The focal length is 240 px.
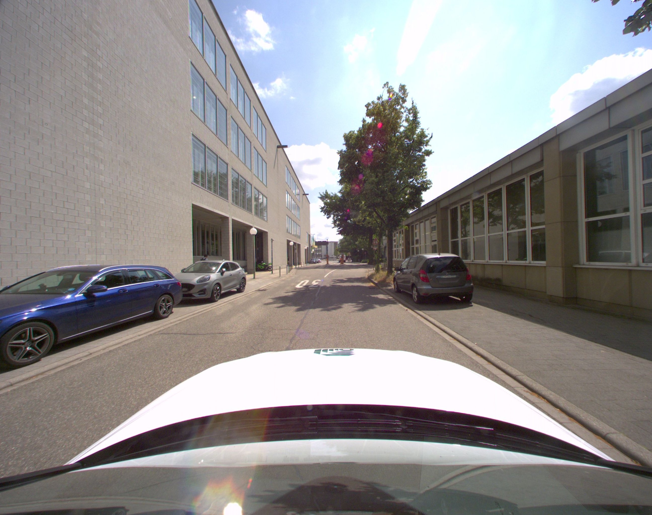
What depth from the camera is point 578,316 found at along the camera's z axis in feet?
18.0

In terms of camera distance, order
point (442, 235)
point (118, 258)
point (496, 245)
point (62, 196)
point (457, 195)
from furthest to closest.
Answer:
point (442, 235)
point (457, 195)
point (496, 245)
point (118, 258)
point (62, 196)

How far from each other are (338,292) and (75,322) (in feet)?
26.6

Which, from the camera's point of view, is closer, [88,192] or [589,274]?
[589,274]

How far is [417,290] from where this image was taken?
7643 mm

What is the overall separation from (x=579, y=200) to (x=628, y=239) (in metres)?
1.59

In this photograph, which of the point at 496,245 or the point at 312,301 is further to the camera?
the point at 496,245

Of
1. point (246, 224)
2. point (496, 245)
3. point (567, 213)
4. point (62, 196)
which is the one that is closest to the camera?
point (567, 213)

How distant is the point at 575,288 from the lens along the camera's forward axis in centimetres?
671

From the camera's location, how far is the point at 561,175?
22.2 ft

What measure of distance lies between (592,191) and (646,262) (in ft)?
9.01

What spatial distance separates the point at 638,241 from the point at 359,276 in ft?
47.9

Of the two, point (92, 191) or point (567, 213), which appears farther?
point (92, 191)

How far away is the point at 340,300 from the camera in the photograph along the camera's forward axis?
8752mm

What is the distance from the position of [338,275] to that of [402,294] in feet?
36.7

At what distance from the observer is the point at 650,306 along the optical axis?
512 cm

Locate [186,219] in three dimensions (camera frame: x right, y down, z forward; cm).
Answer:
(-803, -198, 1354)

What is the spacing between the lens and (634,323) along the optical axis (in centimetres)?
487

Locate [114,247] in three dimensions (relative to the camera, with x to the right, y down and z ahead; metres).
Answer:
(-8.08, -0.30, 9.13)

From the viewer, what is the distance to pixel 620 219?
18.7 feet

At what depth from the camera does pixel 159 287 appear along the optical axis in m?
6.39

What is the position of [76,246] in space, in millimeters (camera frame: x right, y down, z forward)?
(-8088, -301, 7768)

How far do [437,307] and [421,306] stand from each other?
45 centimetres
